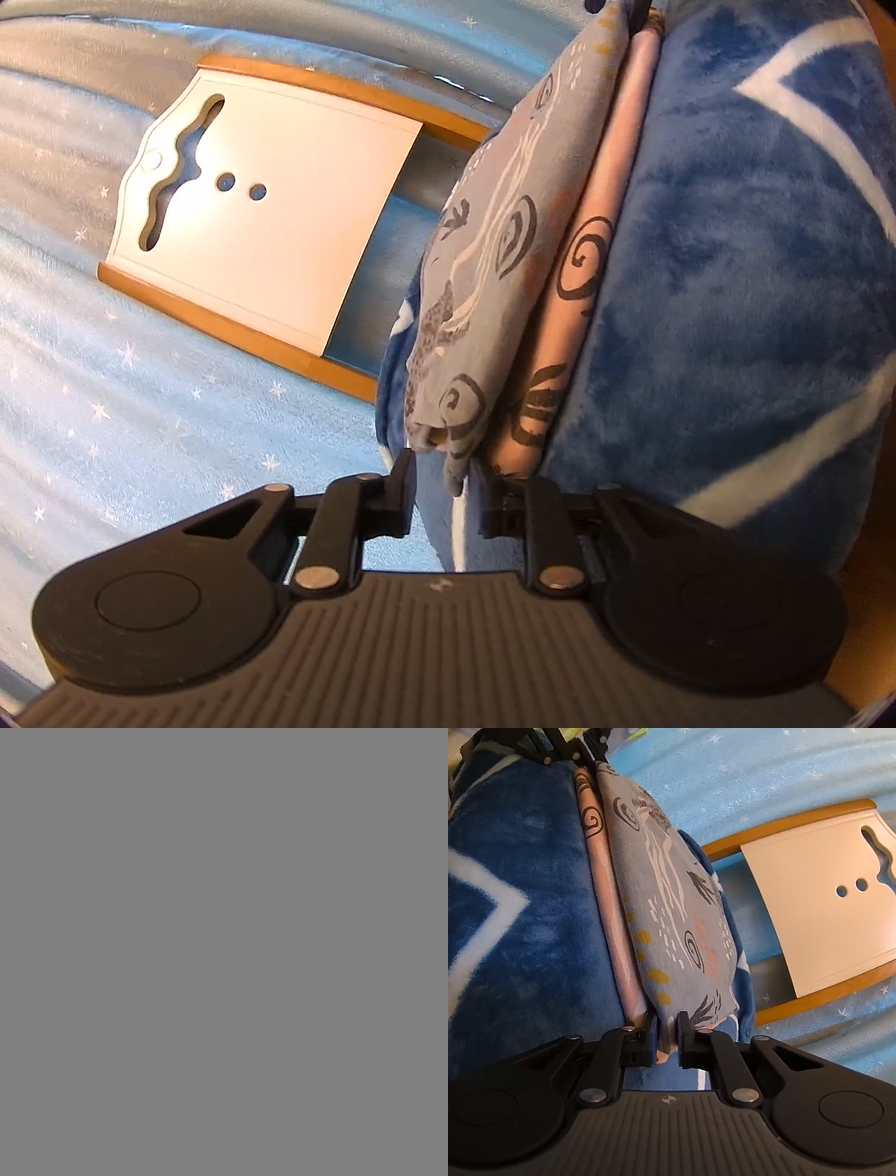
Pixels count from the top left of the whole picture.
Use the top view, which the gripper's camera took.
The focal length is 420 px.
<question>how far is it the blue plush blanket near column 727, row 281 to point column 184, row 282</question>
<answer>Close to 0.594 m.</answer>
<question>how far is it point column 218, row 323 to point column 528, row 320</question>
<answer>approx 0.466 m</answer>
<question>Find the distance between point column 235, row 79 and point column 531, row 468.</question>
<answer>My estimate is 0.594 m.</answer>
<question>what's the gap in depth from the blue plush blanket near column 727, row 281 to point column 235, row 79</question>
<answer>Depth difference is 0.324 m.</answer>
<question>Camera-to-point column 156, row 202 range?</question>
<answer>Around 0.477 m.</answer>
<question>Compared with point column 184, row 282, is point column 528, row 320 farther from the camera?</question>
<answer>no</answer>
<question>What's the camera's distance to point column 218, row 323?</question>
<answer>Estimated at 0.501 m.</answer>
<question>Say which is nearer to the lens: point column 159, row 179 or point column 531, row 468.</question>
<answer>point column 531, row 468</answer>
